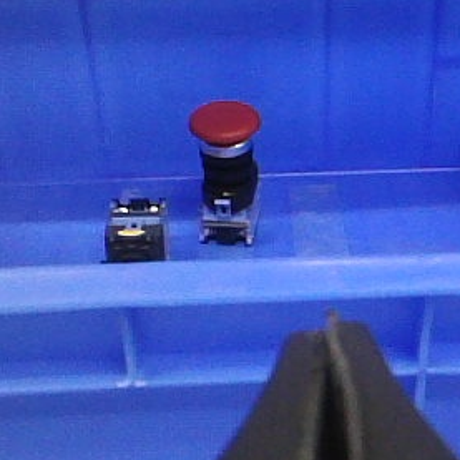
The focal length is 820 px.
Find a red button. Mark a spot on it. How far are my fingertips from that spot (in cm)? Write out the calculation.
Where the fingertips would meet: pixel (333, 389), depth ≈ 11.7 cm
Red button: pixel (220, 122), depth ≈ 43.1 cm
Forward = object depth - fingertip depth = 43.1 - 11.7 = 31.4 cm
Right of the fingertips ≈ -5.2 cm
Down from the fingertips ≈ -5.5 cm
Distance = sqrt(forward^2 + right^2 + down^2) = sqrt(31.4^2 + (-5.2)^2 + (-5.5)^2) = 32.3 cm
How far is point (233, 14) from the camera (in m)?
0.464
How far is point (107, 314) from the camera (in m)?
0.182
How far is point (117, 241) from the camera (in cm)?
41.2
